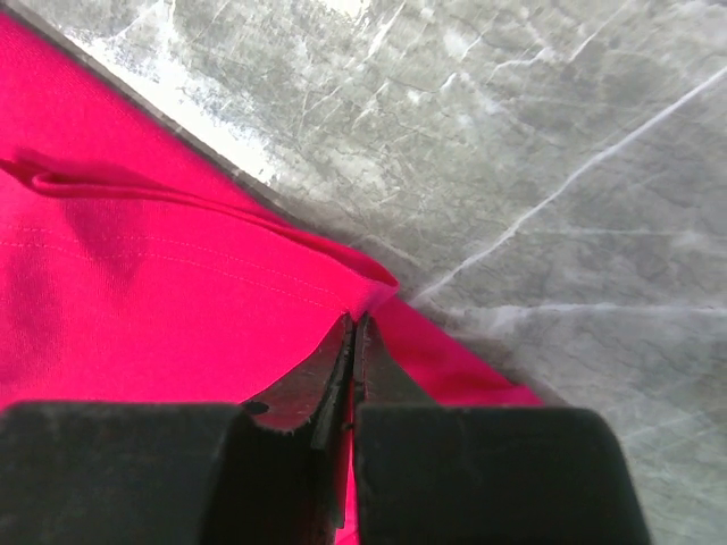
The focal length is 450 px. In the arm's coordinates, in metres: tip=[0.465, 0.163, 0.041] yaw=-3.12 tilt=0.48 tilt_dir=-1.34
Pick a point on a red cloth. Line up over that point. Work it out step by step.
Red cloth: pixel (155, 286)
Where the gripper would land: (361, 308)
Gap right in the image ~ -0.081 m
Gap up in the image ~ 0.003 m
Image right, in the arm's axes = (cos(yaw), sin(yaw)) = (cos(-3.12), sin(-3.12)) = (-1.000, -0.022)
Image up, in the arm's axes = (-sin(yaw), cos(yaw)) = (0.022, -1.000)
Move = gap right * image right + gap up * image up = -0.081 * (-1.000, -0.022) + 0.003 * (0.022, -1.000) = (0.081, -0.001) m
Target = tip + move = (0.465, 0.163) + (0.081, -0.001) = (0.546, 0.162) m
Length of the move = sqrt(0.081**2 + (-0.001)**2) = 0.081 m
Already lined up (within 0.02 m)? 0.081 >= 0.02, so no
